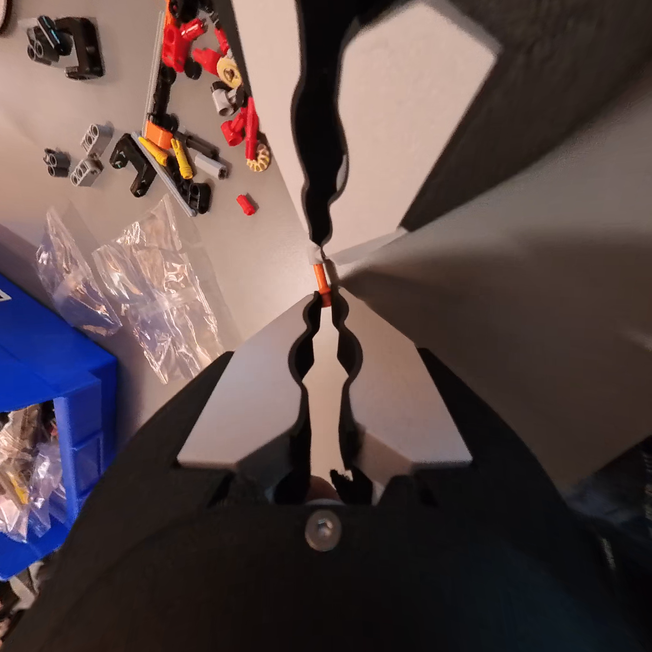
Input: I'd like the distance from the camera to the orange pin at pixel (x=320, y=280). No need to be exact.
Output: Depth: 0.14 metres.
Input: I'd like the distance from the camera to the spot at pixel (x=302, y=94). No need to be exact.
Output: Depth: 0.07 metres.
Input: I'd like the distance from the camera to the spot at pixel (x=165, y=248). No need to be exact.
Output: Depth: 0.18 metres.
Input: I'd like the distance from the camera to the spot at pixel (x=639, y=350). No need to be exact.
Output: Depth: 0.11 metres.
Input: I'd like the distance from the camera to the spot at pixel (x=10, y=628). No need to be exact.
Output: Depth: 1.16 metres.
Input: I'd like the distance from the camera to the spot at pixel (x=353, y=292). No need to be exact.
Output: Depth: 0.15 metres.
